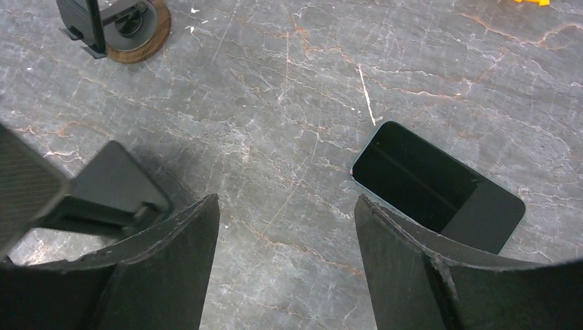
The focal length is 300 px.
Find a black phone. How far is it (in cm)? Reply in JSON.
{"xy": [437, 186], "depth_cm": 27.1}
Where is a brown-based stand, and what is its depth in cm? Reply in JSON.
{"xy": [131, 23], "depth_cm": 35.0}
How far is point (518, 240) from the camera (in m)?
0.260
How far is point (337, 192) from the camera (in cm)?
29.0
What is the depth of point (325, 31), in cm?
32.5
